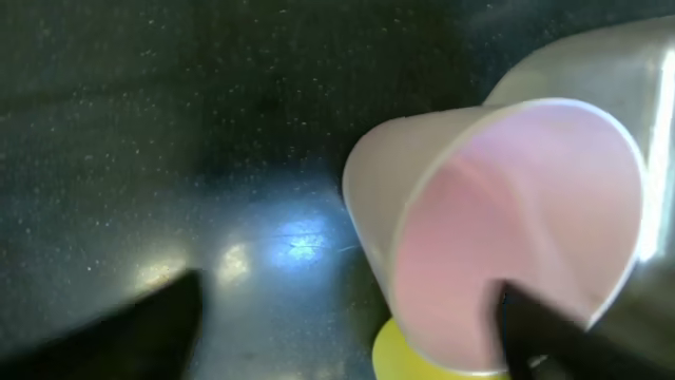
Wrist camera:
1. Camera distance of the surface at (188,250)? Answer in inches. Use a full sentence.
The surface at (188,250) is at a depth of 5.9 in.
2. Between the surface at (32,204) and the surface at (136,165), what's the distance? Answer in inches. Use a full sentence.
Taking depth into account, the surface at (32,204) and the surface at (136,165) are 1.6 in apart.
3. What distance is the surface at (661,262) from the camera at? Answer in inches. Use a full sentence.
The surface at (661,262) appears at a camera distance of 9.1 in.
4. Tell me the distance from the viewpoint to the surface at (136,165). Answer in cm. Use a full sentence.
The z-distance from the camera to the surface at (136,165) is 13.5 cm.
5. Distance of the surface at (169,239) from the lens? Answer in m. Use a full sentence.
From where the picture was taken, the surface at (169,239) is about 0.146 m away.
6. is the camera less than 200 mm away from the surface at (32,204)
yes
